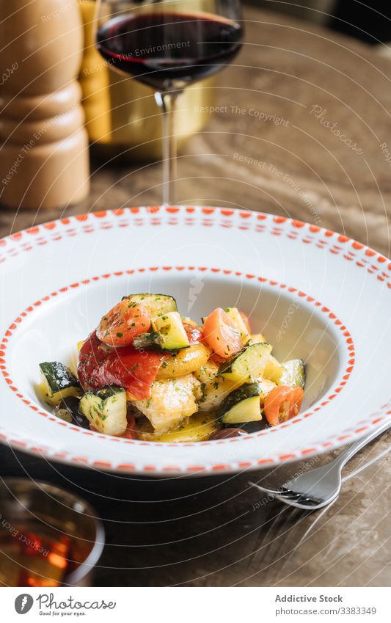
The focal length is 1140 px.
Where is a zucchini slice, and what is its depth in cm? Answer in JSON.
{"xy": [154, 303], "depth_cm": 64.0}
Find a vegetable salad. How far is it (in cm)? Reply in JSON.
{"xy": [174, 375], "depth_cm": 61.0}
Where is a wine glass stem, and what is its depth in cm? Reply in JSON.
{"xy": [168, 144], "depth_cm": 84.9}
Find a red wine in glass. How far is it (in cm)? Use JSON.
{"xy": [169, 46], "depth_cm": 77.5}
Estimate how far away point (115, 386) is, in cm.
60.5
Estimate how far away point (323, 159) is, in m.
0.988
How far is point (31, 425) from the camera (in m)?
0.562
